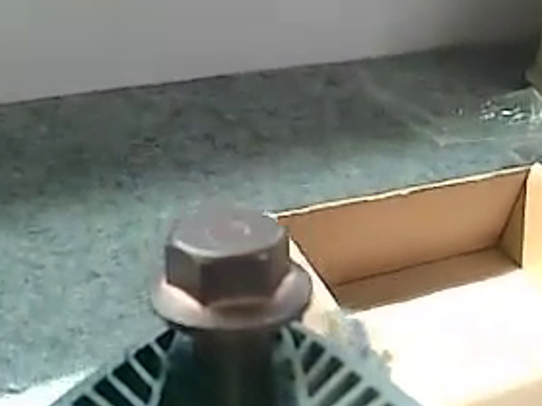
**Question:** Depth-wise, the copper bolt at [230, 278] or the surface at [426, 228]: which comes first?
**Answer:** The copper bolt at [230, 278], I think.

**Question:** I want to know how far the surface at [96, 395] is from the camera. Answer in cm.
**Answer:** It's 11.1 cm away.

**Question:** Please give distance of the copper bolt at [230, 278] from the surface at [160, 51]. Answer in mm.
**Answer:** They're about 504 mm apart.

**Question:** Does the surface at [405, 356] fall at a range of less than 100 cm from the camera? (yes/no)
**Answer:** Yes

